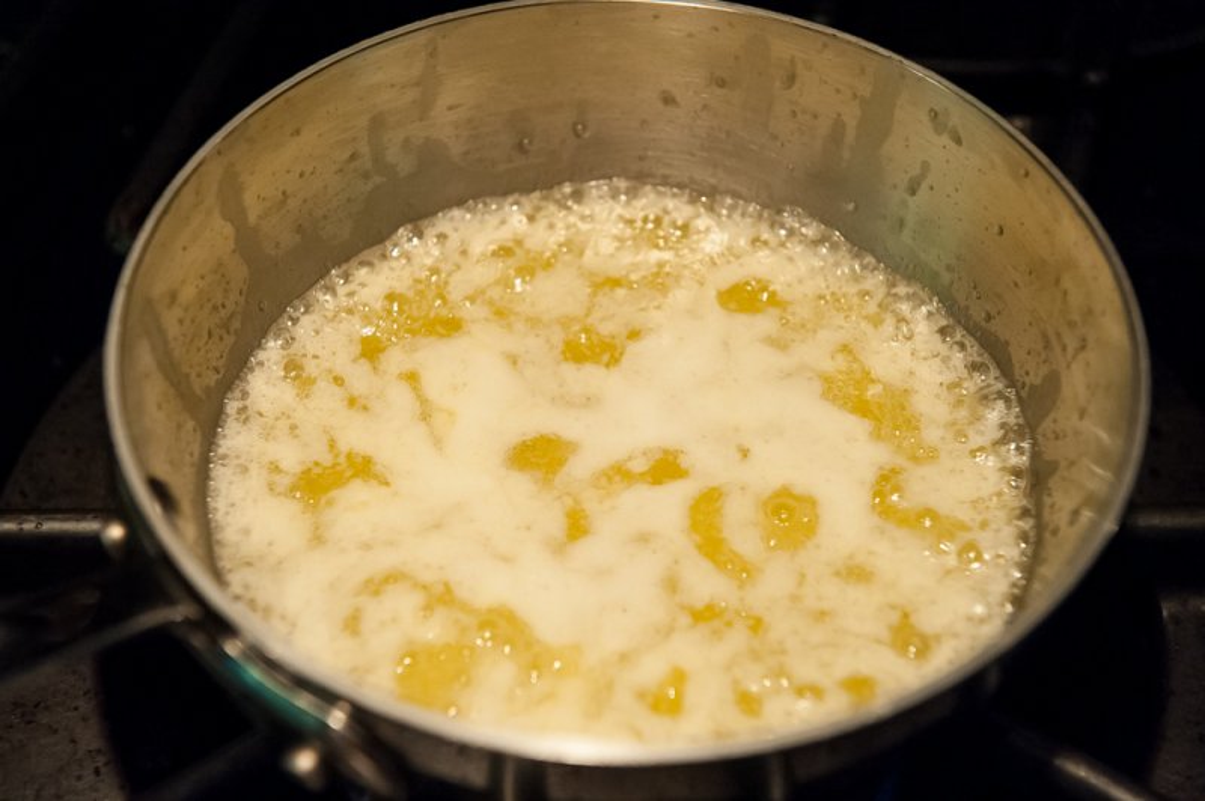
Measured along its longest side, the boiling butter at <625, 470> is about 15.2 centimeters.
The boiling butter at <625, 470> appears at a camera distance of 33.6 centimeters.
